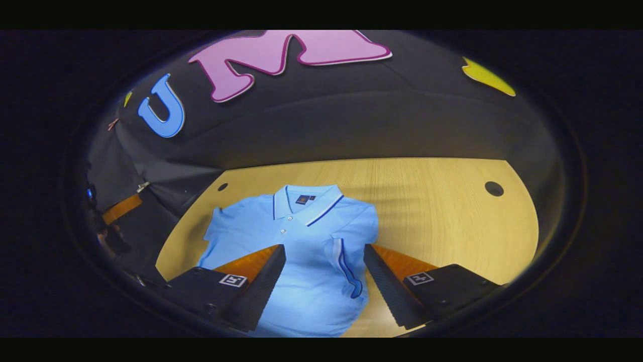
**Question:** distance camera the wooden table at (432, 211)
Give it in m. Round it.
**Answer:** Along the camera's viewing axis, the wooden table at (432, 211) is 0.26 m out.

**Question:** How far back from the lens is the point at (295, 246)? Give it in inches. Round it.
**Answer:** Looking through the camera, the point at (295, 246) is about 11 in away.

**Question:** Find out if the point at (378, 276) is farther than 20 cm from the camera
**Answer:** No

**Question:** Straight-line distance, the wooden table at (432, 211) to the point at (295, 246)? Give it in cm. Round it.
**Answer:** The direct distance between the wooden table at (432, 211) and the point at (295, 246) works out to 28 cm.

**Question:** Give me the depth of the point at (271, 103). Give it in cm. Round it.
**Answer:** The point at (271, 103) appears at a camera distance of 30 cm.

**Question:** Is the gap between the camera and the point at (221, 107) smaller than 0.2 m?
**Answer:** No

